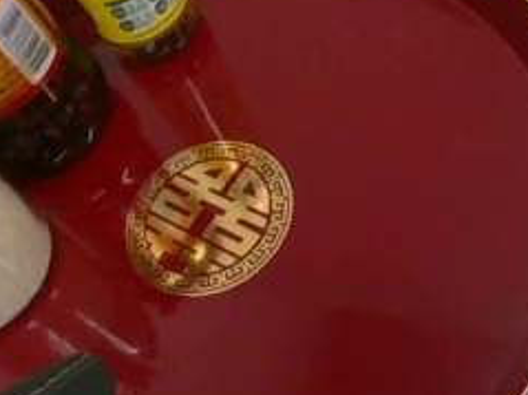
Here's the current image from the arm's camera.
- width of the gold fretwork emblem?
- Looks like 6.9cm.
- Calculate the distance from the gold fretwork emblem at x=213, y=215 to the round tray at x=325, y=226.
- 4.7cm
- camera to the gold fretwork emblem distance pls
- The depth is 34.4cm.
